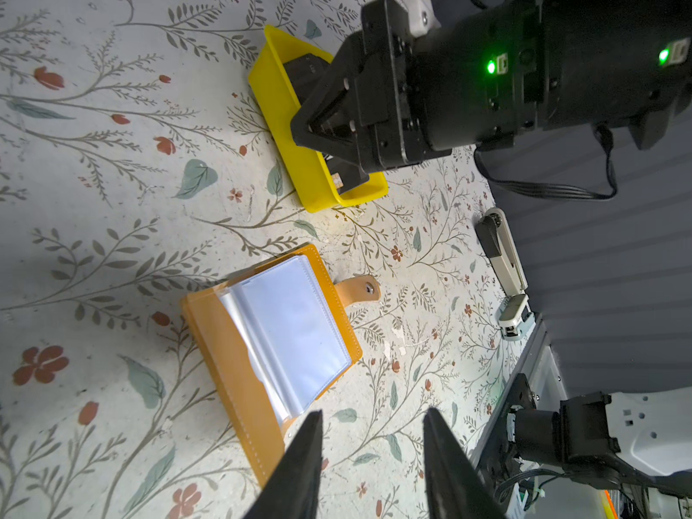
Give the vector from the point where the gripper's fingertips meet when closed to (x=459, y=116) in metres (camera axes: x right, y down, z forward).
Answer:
(0.049, -0.118, 0.047)

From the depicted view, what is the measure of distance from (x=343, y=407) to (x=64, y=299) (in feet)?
0.624

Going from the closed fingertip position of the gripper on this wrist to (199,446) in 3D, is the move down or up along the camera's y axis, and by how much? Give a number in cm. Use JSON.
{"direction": "down", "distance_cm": 5.0}

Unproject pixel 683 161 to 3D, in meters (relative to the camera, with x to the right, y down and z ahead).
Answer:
(0.538, -0.146, 0.413)

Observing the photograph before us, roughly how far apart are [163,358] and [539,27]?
9.51 inches

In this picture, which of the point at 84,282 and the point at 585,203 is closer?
the point at 84,282

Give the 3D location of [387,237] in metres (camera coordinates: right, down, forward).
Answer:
(0.049, -0.024, 0.331)

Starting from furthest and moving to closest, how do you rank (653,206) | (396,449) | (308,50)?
1. (653,206)
2. (396,449)
3. (308,50)

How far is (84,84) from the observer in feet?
0.599

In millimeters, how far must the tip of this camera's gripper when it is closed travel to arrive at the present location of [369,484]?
196

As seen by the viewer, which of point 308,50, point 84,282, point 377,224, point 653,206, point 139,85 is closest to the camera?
point 84,282

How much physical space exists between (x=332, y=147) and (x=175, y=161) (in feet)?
0.343

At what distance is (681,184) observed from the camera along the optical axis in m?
0.421

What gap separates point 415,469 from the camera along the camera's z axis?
280 mm

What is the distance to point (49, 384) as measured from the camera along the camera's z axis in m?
0.147

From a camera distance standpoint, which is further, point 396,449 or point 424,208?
point 424,208

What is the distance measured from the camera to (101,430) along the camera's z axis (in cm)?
15.4

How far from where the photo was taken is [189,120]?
21.6 centimetres

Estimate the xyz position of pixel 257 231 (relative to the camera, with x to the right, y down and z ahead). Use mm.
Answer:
(-67, -20, 232)

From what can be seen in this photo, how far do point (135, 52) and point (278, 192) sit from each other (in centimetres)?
12.0

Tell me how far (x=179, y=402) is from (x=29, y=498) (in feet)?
0.192

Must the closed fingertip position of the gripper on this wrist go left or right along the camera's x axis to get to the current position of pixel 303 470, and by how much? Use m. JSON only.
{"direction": "left", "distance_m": 0.018}

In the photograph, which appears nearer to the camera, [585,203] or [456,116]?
[456,116]

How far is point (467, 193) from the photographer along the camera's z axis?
0.504 metres

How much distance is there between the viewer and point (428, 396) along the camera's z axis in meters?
0.315

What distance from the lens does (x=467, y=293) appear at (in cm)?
42.2

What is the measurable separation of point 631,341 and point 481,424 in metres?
0.412
